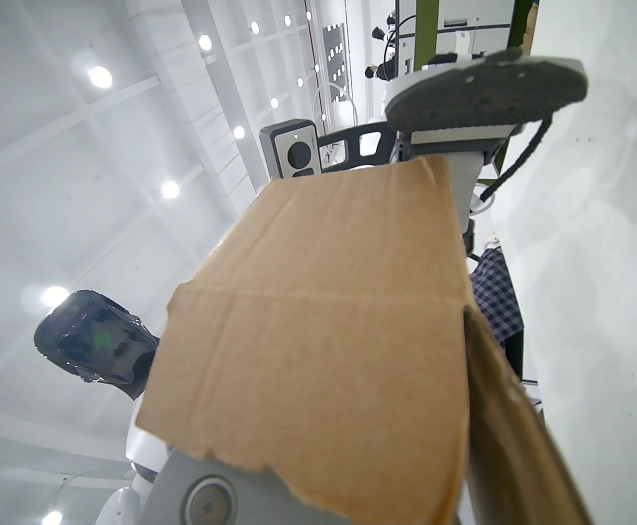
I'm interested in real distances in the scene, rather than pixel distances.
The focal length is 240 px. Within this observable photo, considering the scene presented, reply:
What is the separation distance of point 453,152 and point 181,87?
494.1 centimetres

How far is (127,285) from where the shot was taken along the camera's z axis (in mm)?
3713

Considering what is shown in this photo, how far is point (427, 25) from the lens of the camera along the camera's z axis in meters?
0.49

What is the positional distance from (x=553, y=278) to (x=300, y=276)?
1.183 feet

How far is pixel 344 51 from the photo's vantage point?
17.868 ft

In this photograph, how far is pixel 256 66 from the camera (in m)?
4.48

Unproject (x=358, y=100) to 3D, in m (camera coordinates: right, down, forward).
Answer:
(1.137, -3.813, 5.814)

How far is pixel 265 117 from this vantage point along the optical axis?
482.8 cm

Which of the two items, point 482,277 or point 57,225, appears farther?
point 57,225

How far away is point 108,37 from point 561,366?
209.60 inches

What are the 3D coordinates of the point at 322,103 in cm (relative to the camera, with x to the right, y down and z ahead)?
(25.7, -401.8, 629.8)

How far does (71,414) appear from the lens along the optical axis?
9.369 feet

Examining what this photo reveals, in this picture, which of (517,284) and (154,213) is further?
(154,213)

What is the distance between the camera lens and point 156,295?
13.202 ft

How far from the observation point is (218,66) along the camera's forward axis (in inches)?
159.07

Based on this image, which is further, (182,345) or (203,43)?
(203,43)

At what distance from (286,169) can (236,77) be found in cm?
523.0

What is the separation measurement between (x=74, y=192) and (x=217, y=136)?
2357 mm

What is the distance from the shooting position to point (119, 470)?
3.29m

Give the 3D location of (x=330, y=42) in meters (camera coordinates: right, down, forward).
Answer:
(0.424, -5.055, 5.434)

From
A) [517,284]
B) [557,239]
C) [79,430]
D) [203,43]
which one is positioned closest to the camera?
[557,239]

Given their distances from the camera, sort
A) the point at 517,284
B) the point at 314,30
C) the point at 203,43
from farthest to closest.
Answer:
1. the point at 314,30
2. the point at 203,43
3. the point at 517,284

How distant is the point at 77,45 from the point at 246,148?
275.4 centimetres
